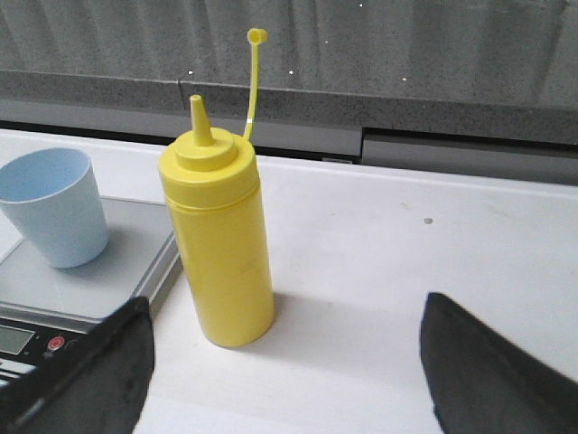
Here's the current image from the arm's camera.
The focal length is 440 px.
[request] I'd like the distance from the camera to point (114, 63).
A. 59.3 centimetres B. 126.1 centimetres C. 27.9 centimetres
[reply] A
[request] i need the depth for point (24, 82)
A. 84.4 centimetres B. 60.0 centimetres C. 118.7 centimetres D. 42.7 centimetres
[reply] B
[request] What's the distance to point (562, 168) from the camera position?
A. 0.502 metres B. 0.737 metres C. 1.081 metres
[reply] A
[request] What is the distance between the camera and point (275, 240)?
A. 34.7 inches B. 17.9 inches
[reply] B
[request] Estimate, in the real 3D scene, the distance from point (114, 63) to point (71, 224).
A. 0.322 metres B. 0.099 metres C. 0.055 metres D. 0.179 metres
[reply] A
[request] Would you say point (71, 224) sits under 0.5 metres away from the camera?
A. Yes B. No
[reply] A
